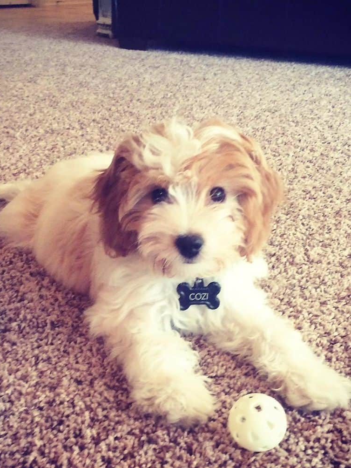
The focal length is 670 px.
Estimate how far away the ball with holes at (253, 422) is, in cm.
50.4
